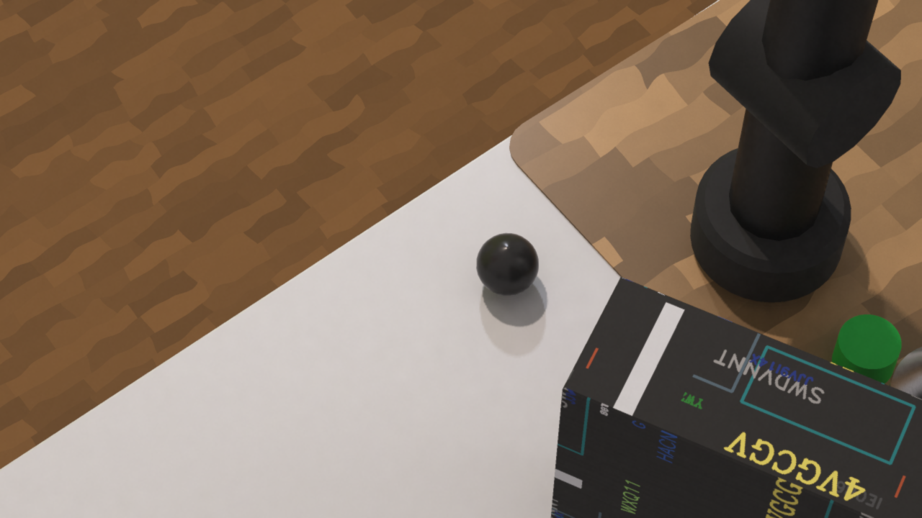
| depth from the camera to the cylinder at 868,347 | 39 inches |
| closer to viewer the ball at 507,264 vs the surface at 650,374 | The surface at 650,374 |
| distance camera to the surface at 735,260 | 39 inches |
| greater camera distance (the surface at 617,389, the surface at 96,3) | The surface at 96,3 |
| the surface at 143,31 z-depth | 80 inches |
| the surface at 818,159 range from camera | 36 inches |
